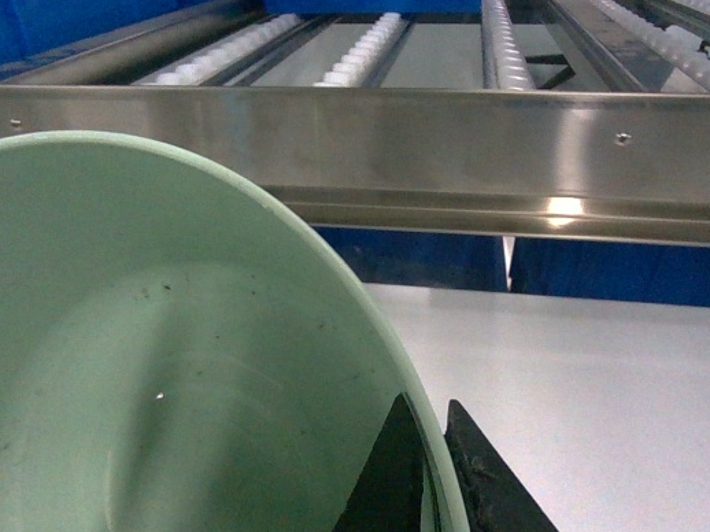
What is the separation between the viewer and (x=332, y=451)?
0.105 metres

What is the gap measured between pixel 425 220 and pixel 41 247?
1.013ft

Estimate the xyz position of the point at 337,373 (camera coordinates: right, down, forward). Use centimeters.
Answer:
(-0.3, 2.0, 10.1)

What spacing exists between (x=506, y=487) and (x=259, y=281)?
2.30 inches

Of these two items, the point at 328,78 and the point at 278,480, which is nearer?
the point at 278,480

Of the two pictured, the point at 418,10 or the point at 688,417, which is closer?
the point at 688,417

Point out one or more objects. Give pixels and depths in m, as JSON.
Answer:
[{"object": "green bowl", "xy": [162, 390], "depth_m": 0.122}]

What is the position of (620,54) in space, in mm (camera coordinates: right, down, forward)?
(211, -169, 435)

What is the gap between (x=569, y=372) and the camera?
1.316ft

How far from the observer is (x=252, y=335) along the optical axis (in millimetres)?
113

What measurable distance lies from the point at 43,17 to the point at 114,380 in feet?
1.801

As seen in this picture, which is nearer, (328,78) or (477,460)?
(477,460)

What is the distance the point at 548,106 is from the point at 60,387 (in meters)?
0.305

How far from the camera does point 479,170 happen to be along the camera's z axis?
1.203 ft

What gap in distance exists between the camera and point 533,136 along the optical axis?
1.137 feet

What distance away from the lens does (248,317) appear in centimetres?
11.2

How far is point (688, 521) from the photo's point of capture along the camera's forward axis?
31.0 centimetres

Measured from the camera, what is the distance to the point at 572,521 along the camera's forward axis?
316 millimetres
